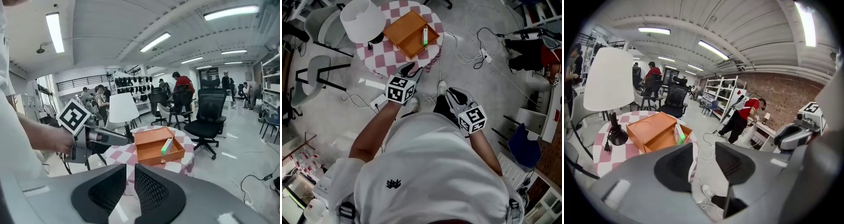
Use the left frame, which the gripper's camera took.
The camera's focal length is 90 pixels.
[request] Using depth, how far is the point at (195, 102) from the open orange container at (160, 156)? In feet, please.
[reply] approximately 15.9 ft
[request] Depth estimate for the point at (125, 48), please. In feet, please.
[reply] approximately 9.8 ft
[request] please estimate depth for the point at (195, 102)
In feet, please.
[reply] approximately 14.0 ft
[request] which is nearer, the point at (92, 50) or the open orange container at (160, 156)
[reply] the open orange container at (160, 156)
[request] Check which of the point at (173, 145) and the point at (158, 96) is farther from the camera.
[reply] the point at (158, 96)
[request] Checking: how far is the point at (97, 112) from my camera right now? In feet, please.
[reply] approximately 7.4 ft
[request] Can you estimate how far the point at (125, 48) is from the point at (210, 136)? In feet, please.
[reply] approximately 12.1 ft
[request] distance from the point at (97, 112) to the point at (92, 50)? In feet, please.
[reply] approximately 7.2 ft
